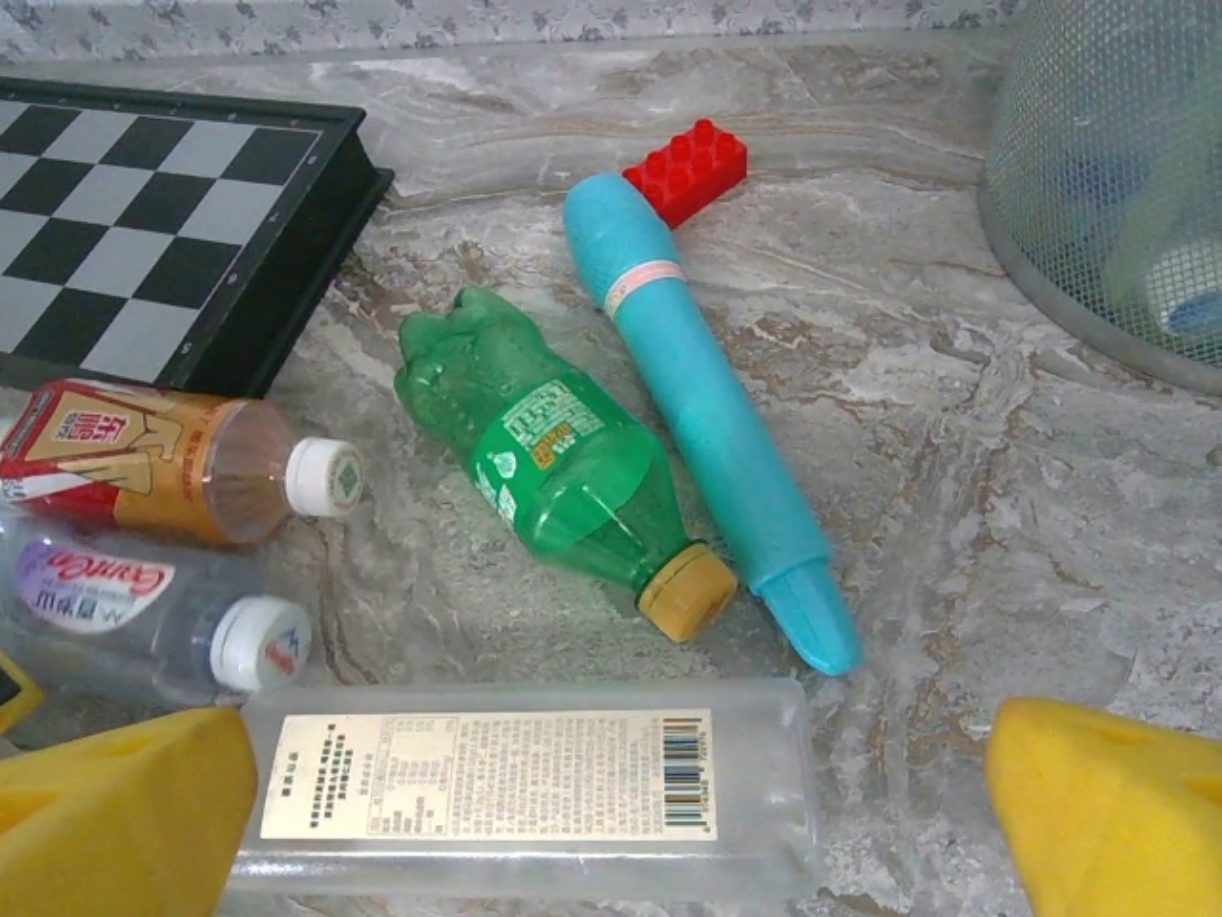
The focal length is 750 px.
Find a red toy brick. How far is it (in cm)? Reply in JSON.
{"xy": [684, 172], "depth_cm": 36.0}
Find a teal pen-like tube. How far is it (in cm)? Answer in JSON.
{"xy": [707, 459], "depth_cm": 27.4}
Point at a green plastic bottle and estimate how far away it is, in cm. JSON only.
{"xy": [564, 470], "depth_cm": 24.4}
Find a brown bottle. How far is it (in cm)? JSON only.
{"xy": [172, 478], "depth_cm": 26.9}
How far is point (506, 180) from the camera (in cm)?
40.5
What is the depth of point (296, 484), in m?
0.28
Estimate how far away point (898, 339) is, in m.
0.32
